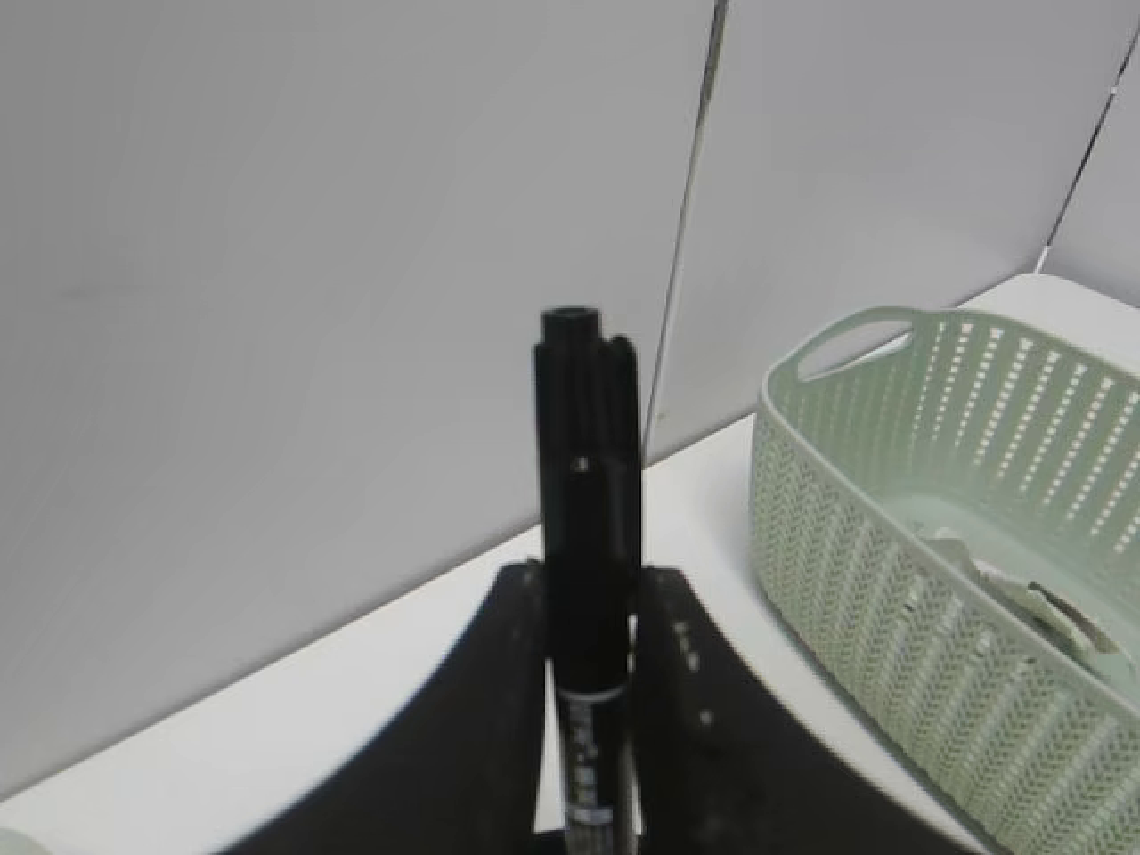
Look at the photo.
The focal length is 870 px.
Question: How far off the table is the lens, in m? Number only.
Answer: 0.266

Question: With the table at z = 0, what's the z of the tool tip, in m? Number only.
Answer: 0.168

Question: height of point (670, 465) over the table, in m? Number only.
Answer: 0.000

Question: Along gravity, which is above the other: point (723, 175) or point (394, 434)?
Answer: point (723, 175)

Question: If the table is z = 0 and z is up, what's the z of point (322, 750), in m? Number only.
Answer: 0.000

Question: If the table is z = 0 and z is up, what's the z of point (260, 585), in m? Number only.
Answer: 0.036

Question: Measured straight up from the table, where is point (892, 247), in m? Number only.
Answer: 0.070

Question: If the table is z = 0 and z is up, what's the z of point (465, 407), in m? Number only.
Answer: 0.076

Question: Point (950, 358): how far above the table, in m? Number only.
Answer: 0.070

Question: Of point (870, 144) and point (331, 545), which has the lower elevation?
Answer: point (331, 545)

